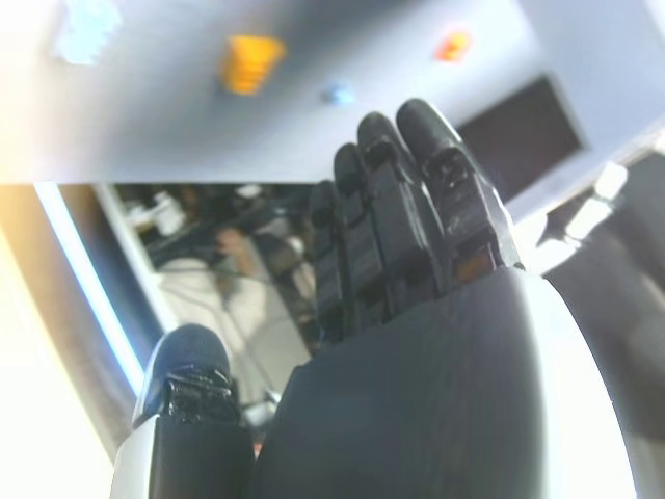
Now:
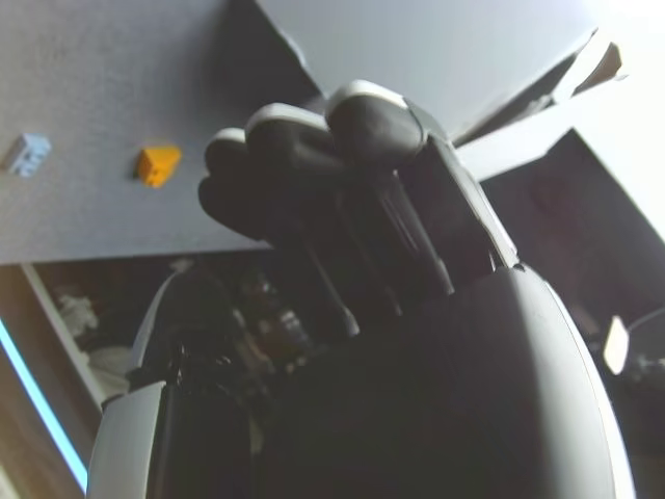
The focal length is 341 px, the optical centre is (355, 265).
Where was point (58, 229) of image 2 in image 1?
[127, 141]
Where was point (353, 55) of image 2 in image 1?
out of view
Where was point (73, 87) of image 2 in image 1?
out of view
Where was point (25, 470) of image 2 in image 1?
[96, 389]
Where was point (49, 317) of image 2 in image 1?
[120, 234]
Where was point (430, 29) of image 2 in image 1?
out of view
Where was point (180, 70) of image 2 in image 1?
out of view
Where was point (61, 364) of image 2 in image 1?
[132, 284]
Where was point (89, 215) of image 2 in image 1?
[163, 127]
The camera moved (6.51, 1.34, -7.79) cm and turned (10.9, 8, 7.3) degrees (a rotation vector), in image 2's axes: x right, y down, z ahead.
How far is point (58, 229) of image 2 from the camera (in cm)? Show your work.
Same point in image 1: (127, 141)
Lens distortion: small
With the camera's turn undone = (127, 141) rotated by (-10.9, -8, -7.3) degrees = (52, 235)
Shift in x = 52 - 58 = -6 px, too small to triangulate
Estimated depth ≈ 33.2 cm
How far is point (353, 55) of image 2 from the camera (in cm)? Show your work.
Same point in image 1: out of view, so can't triangulate
Estimated depth ≈ 19.8 cm
